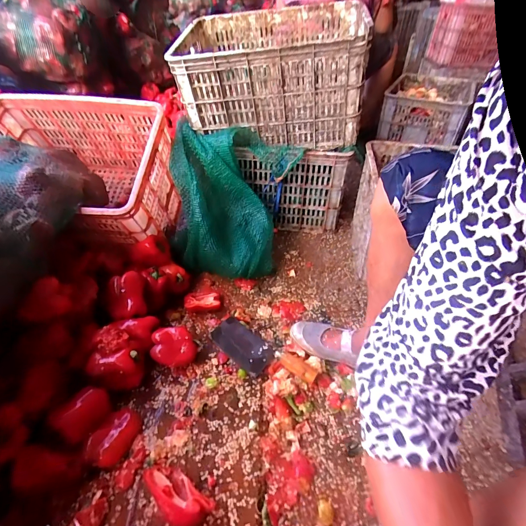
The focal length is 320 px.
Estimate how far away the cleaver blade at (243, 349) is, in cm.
74.4
